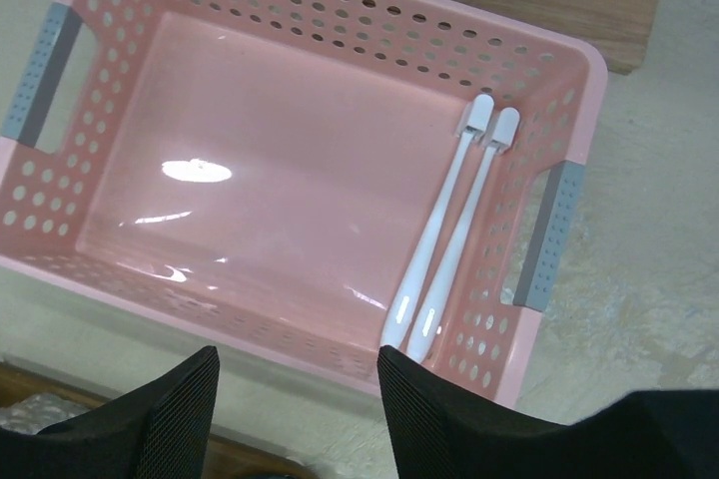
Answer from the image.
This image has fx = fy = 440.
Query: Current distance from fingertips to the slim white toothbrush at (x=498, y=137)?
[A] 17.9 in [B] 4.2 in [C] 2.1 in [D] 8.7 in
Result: D
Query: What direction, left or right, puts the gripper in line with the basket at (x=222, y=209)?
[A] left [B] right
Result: A
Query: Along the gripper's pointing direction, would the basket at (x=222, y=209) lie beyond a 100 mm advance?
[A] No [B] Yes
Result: B
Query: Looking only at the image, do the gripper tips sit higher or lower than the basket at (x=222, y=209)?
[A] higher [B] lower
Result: B
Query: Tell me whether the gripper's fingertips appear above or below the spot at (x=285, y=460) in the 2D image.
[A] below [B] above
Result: B
